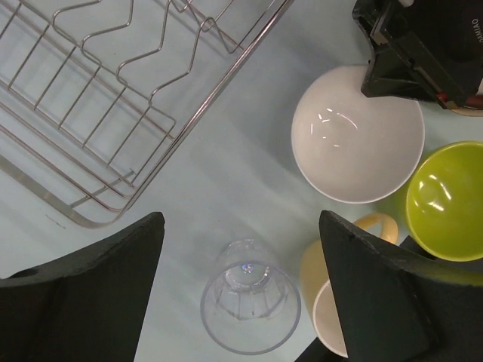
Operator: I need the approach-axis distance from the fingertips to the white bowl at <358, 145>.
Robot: 128mm
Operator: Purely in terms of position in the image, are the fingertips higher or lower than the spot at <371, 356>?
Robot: higher
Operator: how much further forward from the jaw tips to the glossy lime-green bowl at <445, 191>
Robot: 98mm
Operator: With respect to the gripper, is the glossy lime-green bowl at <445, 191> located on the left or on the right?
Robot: right
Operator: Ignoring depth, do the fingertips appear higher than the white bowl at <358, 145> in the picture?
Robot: no
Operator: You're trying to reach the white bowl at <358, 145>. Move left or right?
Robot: right
